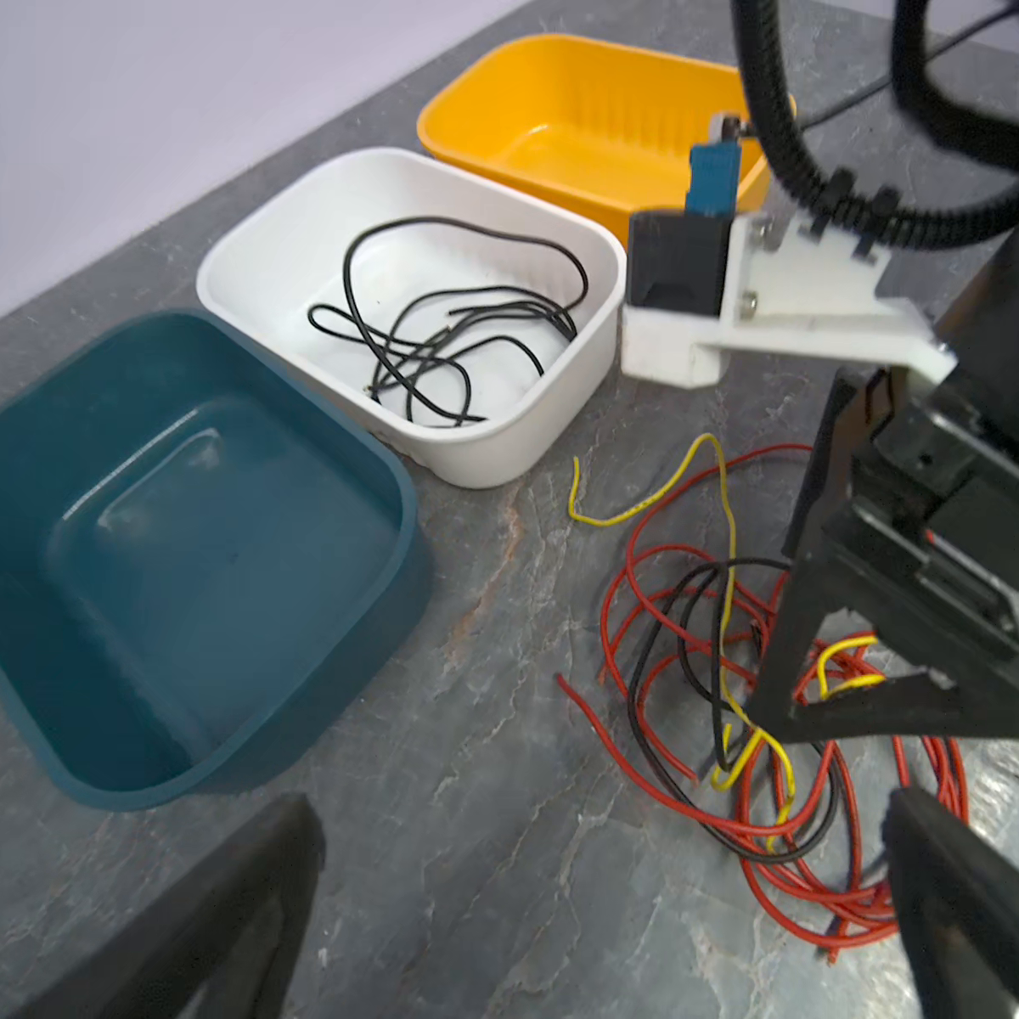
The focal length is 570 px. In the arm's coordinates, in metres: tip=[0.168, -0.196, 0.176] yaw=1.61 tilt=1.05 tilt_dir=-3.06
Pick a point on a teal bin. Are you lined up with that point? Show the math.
Teal bin: pixel (168, 543)
Where the gripper would land if it went straight down: (619, 877)
Gap right in the image ≈ -0.249 m
Gap up in the image ≈ 0.156 m
Image right, in the arm's axes = (cos(yaw), sin(yaw)) = (cos(1.61), sin(1.61)) = (-0.039, 0.999)
Image up, in the arm's axes = (-sin(yaw), cos(yaw)) = (-0.999, -0.039)
Move = gap right * image right + gap up * image up = -0.249 * (-0.039, 0.999) + 0.156 * (-0.999, -0.039) = (-0.146, -0.255) m
New position = tip + move = (0.168, -0.196) + (-0.146, -0.255) = (0.022, -0.451) m
Length of the move = sqrt((-0.146)^2 + (-0.255)^2) = 0.294 m
Lined up (within 0.02 m)? 0.294 >= 0.02, so no
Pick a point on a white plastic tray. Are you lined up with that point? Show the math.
White plastic tray: pixel (270, 270)
Where the gripper would land if it went straight down: (619, 877)
Gap right in the image ≈ -0.216 m
Gap up in the image ≈ 0.322 m
Image right, in the arm's axes = (cos(yaw), sin(yaw)) = (cos(1.61), sin(1.61)) = (-0.039, 0.999)
Image up, in the arm's axes = (-sin(yaw), cos(yaw)) = (-0.999, -0.039)
Move = gap right * image right + gap up * image up = -0.216 * (-0.039, 0.999) + 0.322 * (-0.999, -0.039) = (-0.313, -0.228) m
New position = tip + move = (0.168, -0.196) + (-0.313, -0.228) = (-0.145, -0.424) m
Length of the move = sqrt((-0.313)^2 + (-0.228)^2) = 0.387 m
Lined up (within 0.02 m)? 0.387 >= 0.02, so no
